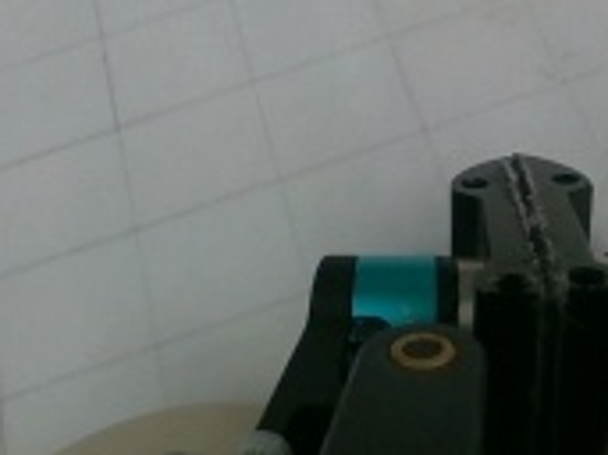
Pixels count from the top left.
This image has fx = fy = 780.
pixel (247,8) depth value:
13.8 centimetres
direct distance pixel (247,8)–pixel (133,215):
4.1 centimetres
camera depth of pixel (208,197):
12.5 centimetres
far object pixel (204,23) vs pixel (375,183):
pixel (204,23)
